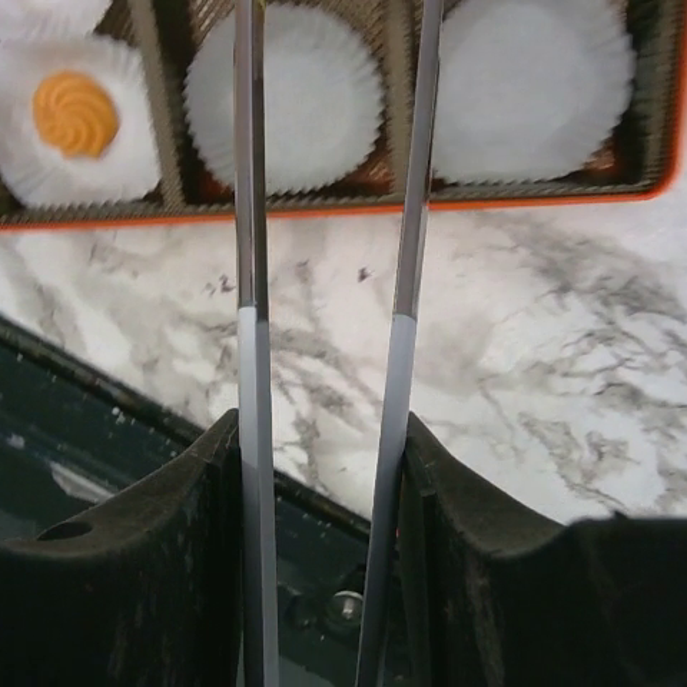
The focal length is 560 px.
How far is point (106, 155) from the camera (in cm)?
29.1
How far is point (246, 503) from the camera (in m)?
0.111
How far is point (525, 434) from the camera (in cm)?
32.9
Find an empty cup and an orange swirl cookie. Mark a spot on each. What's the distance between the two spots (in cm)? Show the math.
Empty cup: at (284, 93), depth ≈ 26.8 cm
Orange swirl cookie: at (76, 115), depth ≈ 27.6 cm
Gap across the image ≈ 10.4 cm
Depth gap = 27.6 - 26.8 = 0.8 cm
Distance = √(gap across the image² + depth gap²) = √(10.4² + 0.8²) = 10.4 cm
